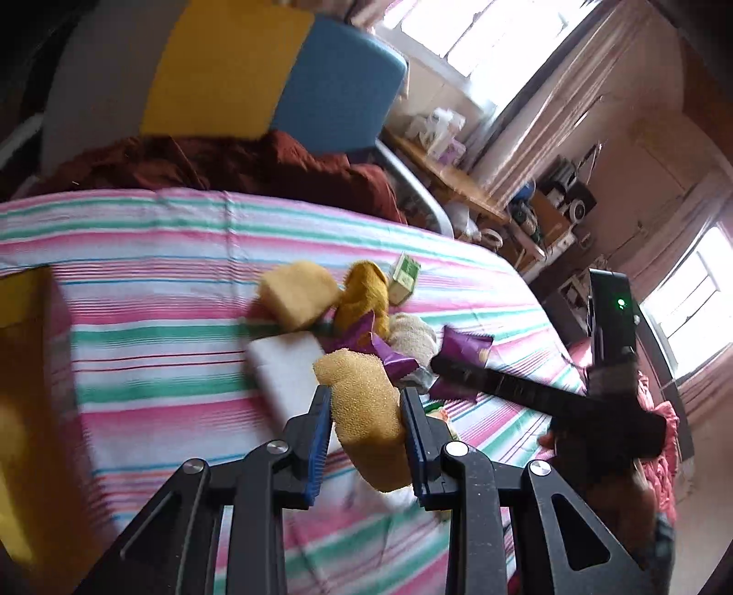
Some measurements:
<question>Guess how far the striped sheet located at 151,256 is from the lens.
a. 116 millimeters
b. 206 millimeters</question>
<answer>b.</answer>
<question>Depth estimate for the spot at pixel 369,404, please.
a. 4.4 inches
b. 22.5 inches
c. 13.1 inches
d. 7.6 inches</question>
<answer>a.</answer>
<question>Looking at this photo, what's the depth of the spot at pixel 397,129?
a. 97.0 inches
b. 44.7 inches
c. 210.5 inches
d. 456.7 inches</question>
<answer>b.</answer>
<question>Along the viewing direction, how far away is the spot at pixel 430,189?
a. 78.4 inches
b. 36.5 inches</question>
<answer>b.</answer>
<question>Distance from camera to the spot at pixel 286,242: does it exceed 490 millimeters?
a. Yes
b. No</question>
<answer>b.</answer>
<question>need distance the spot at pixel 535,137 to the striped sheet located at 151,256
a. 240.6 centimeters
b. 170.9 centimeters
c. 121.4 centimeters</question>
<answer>b.</answer>
